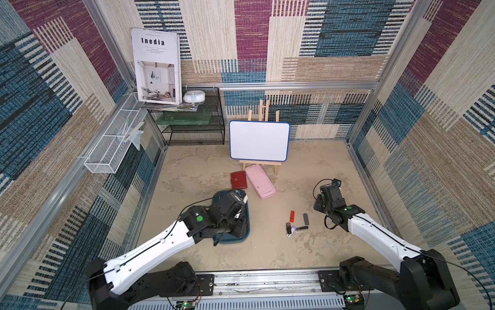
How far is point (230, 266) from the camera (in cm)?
79.7
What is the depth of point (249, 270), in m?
0.79
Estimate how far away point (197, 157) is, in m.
1.16
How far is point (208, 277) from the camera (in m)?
0.76
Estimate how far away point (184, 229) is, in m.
0.47
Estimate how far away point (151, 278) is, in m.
0.54
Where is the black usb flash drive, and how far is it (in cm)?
(288, 225), 89.5 cm
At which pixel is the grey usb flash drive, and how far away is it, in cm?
(305, 215), 92.9 cm
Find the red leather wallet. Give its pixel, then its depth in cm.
(238, 181), 103.2 cm
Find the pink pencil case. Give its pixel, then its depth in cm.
(263, 185), 100.0 cm
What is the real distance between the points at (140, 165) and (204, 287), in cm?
66.3
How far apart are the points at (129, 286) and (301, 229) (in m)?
0.67
